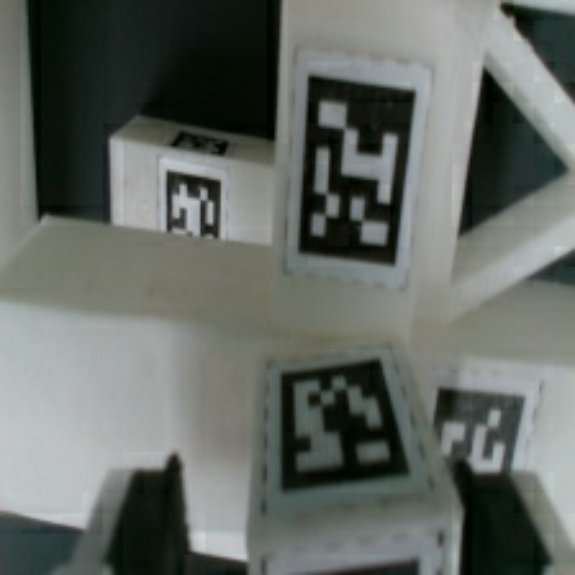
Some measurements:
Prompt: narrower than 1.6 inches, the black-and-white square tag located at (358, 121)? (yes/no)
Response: yes

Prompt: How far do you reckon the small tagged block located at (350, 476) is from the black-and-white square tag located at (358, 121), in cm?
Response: 3.8 centimetres

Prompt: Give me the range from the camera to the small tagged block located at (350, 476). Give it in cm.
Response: 6.5 centimetres

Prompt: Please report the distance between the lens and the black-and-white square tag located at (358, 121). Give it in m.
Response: 0.078 metres

